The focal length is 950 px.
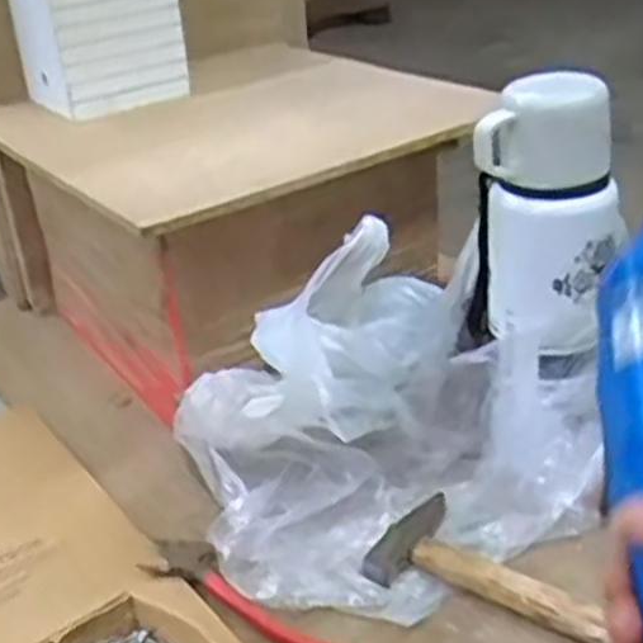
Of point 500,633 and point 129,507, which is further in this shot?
point 129,507

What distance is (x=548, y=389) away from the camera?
0.585 meters

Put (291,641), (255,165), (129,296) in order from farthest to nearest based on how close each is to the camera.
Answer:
(129,296)
(255,165)
(291,641)

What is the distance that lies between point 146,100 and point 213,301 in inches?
8.78

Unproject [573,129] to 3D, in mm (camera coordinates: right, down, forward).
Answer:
(139, -105, 525)

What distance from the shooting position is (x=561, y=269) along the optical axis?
1.804ft

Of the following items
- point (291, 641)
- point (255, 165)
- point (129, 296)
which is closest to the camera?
point (291, 641)

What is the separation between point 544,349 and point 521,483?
0.299ft

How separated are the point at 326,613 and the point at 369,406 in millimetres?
121

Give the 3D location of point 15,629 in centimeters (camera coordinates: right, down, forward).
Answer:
(-17.3, 17.4, 53.3)

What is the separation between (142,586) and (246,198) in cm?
23.6

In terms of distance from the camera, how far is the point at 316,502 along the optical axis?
0.563 meters

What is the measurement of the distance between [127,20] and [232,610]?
1.473 feet

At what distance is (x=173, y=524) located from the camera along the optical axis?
620 mm

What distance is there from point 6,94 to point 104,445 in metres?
0.319

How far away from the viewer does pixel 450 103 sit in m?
0.657

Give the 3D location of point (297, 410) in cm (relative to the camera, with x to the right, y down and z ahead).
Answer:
(-1.4, 5.1, 54.6)

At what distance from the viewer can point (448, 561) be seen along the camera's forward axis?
0.552 m

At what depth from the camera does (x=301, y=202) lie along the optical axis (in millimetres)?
651

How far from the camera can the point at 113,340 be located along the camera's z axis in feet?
2.511

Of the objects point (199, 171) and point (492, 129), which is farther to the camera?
point (199, 171)

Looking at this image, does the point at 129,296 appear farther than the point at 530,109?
Yes

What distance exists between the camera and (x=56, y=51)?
0.716 meters
